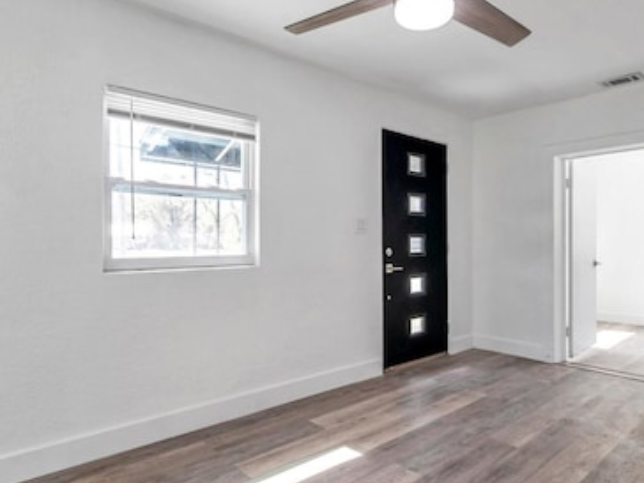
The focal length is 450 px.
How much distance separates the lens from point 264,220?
3252mm

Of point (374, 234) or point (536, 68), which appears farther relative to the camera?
point (374, 234)

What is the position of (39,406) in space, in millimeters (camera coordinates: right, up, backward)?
(-1411, -832, -2398)

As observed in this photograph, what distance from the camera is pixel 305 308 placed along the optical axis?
3480mm

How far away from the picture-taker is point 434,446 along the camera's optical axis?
2585 millimetres

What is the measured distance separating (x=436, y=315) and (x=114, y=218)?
3099 millimetres

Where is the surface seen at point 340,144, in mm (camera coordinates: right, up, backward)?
(169, 795, -3720)

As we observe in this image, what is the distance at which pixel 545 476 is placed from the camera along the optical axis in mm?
2211

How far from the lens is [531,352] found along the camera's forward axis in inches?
173

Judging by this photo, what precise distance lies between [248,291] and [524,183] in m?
3.03

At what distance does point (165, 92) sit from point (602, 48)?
290 cm

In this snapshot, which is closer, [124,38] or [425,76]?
[124,38]

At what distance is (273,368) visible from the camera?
3282 mm

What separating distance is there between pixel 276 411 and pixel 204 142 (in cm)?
190

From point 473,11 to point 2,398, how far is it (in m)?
2.83

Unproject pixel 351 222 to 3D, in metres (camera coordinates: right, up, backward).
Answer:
(0.26, 0.16, -3.78)

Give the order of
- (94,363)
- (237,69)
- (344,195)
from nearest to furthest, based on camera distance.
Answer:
(94,363), (237,69), (344,195)

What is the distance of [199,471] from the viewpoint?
7.86ft

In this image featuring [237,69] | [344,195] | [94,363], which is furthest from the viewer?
[344,195]

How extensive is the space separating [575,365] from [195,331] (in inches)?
137

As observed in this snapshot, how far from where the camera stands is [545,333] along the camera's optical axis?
4298 millimetres

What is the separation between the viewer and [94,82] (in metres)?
2.58
